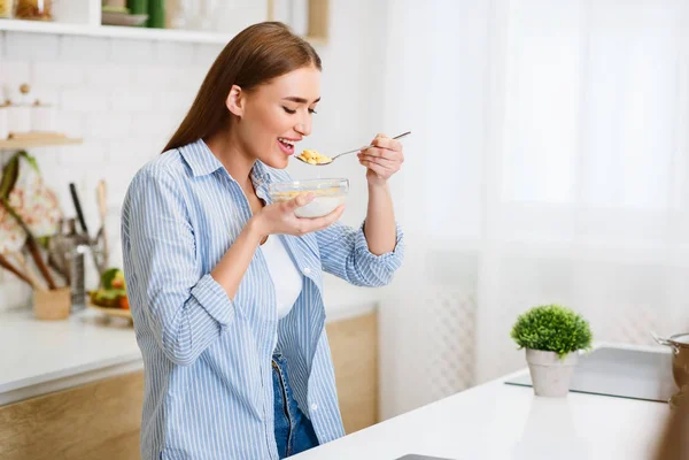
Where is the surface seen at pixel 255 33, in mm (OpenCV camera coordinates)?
(-170, -375, 1822)

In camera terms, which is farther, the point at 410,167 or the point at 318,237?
the point at 410,167

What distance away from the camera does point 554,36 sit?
336 centimetres

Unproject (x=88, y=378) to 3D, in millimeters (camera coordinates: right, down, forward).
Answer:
(-670, 390, 2496)

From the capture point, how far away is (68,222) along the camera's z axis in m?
3.14

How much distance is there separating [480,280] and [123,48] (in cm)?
152

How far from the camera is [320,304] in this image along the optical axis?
6.57 feet

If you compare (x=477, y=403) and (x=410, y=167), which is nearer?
(x=477, y=403)

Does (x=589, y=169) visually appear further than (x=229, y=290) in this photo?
Yes

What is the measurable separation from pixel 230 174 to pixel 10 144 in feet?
3.85

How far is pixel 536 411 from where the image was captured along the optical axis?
2.02 metres

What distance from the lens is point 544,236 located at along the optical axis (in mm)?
3428

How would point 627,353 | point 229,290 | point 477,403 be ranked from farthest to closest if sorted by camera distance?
1. point 627,353
2. point 477,403
3. point 229,290

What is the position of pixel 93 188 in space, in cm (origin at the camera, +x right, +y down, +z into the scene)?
(-86, -14, 327)

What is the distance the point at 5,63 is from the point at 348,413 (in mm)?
1715

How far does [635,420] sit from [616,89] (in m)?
1.59

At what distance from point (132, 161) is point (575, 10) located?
1641 mm

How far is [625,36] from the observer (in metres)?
3.23

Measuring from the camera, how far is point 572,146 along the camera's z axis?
3359mm

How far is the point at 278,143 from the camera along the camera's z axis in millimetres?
1855

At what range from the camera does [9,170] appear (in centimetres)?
298

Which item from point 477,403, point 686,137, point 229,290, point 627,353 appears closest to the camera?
point 229,290

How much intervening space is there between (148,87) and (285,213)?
1857 mm
